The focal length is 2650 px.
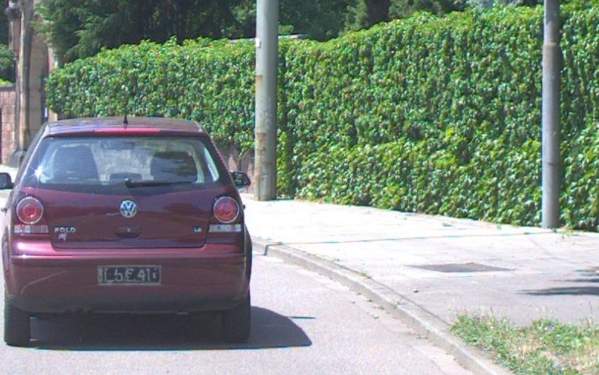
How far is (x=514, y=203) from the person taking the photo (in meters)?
30.7

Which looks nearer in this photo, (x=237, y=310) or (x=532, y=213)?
(x=237, y=310)

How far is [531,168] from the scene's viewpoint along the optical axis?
30101mm

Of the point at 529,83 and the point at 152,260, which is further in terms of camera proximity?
the point at 529,83

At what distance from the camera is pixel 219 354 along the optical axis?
17.0m

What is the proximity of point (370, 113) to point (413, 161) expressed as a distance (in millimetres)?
2337

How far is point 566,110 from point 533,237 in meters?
2.00

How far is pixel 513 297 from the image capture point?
20.4 meters

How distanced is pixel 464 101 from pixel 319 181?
22.2 feet

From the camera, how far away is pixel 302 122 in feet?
128

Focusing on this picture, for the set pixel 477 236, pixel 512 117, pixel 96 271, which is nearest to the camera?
pixel 96 271

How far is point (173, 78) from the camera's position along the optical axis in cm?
4676

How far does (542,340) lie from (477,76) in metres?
14.8

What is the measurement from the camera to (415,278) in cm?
2257

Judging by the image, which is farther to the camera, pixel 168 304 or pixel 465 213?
pixel 465 213

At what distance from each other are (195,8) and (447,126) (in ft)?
72.6

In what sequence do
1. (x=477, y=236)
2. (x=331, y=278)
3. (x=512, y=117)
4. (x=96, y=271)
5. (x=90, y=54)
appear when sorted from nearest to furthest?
1. (x=96, y=271)
2. (x=331, y=278)
3. (x=477, y=236)
4. (x=512, y=117)
5. (x=90, y=54)

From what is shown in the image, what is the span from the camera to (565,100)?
29.2 meters

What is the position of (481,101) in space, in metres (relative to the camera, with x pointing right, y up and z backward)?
(2.15, 1.01, -31.46)

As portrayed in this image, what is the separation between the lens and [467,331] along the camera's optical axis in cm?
1777

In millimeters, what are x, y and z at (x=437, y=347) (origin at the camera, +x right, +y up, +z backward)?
(907, -1049, -17509)

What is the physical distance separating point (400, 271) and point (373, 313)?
11.0 ft

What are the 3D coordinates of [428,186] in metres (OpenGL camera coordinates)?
(1.63, 0.01, -33.61)
